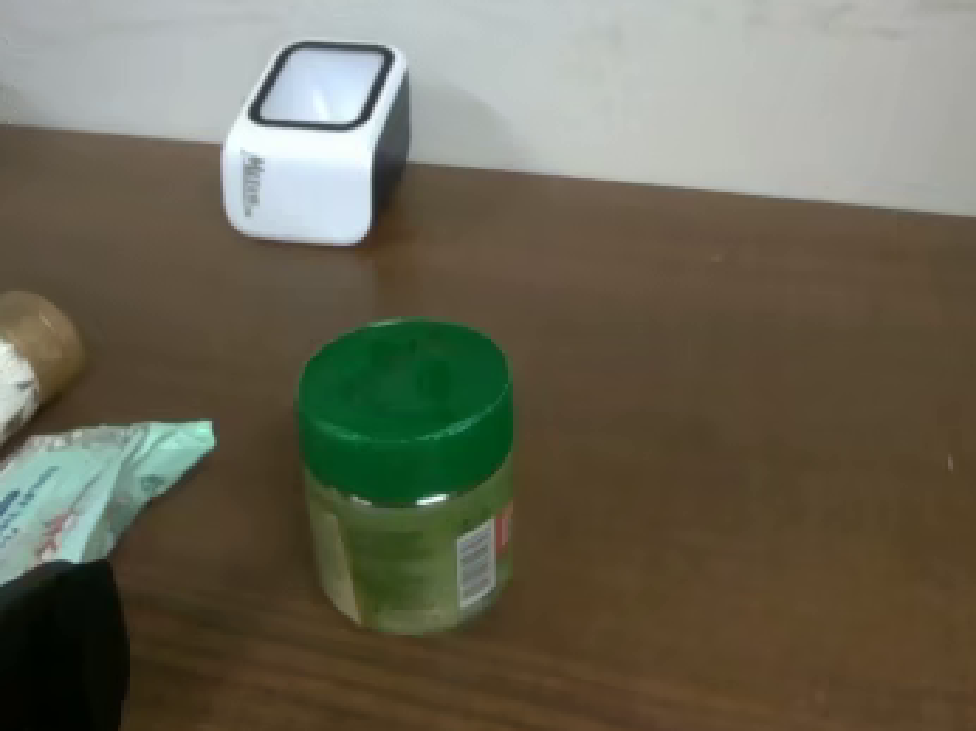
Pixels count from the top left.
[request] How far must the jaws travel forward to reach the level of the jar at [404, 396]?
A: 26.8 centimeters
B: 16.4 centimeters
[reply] B
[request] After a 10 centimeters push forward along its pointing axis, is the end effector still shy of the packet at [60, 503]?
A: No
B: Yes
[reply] B
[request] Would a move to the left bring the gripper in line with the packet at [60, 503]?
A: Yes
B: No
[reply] A
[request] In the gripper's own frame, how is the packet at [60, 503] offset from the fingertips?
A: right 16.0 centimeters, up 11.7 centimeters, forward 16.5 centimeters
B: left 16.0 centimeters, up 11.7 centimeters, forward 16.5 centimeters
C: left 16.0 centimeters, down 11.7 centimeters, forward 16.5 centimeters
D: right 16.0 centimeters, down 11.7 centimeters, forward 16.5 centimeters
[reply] C
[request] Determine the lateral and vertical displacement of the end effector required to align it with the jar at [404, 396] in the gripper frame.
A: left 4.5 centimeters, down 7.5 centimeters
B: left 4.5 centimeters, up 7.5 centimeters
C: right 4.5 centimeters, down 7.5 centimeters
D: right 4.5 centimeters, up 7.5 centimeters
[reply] A
